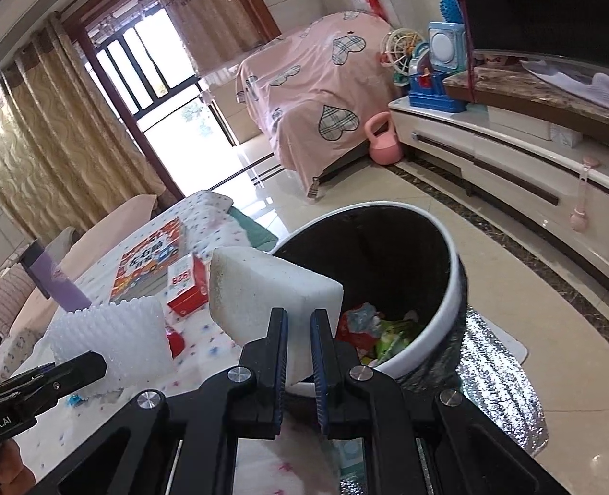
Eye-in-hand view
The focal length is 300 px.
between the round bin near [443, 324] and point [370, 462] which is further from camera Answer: round bin near [443, 324]
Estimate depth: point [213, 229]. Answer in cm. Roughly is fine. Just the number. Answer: 51
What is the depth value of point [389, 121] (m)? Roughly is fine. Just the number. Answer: 1.32
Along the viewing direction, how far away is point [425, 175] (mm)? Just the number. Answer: 1208
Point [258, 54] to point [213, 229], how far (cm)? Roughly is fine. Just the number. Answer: 177
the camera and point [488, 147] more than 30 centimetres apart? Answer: yep
